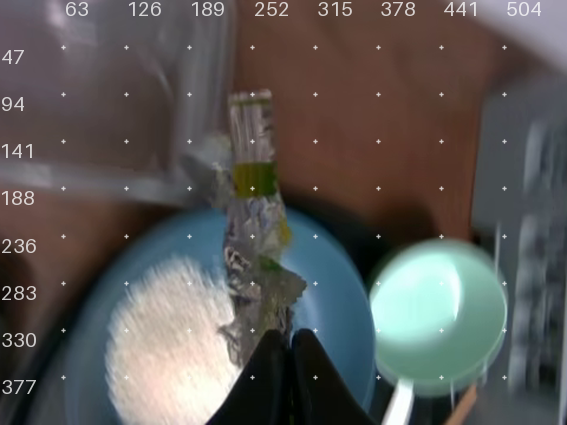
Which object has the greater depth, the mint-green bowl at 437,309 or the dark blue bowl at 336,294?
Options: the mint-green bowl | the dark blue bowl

the mint-green bowl

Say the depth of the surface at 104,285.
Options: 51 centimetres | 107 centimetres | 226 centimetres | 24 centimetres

24 centimetres

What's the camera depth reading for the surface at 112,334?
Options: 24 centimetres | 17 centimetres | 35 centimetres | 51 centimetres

24 centimetres

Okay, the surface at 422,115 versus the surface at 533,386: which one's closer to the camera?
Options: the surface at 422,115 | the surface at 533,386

the surface at 533,386

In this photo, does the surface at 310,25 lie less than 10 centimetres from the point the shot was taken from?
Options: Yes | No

No

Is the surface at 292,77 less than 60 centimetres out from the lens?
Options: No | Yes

Yes

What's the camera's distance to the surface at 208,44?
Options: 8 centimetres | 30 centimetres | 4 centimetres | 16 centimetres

30 centimetres

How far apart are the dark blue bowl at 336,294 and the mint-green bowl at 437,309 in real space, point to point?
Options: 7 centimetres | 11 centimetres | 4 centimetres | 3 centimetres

11 centimetres

